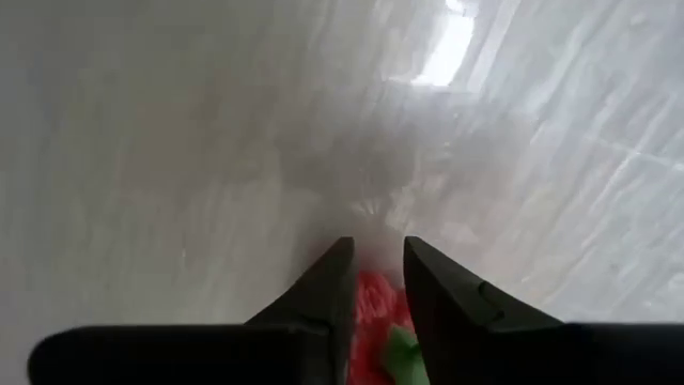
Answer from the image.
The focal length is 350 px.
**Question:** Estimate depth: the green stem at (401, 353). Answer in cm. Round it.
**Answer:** 11 centimetres.

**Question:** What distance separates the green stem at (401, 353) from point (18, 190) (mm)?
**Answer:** 145 millimetres.

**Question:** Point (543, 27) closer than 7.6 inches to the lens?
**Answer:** Yes.

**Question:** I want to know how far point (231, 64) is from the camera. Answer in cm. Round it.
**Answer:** 11 centimetres.

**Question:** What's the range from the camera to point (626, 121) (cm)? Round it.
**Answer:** 12 centimetres.

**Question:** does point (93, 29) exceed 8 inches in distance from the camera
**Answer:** No.

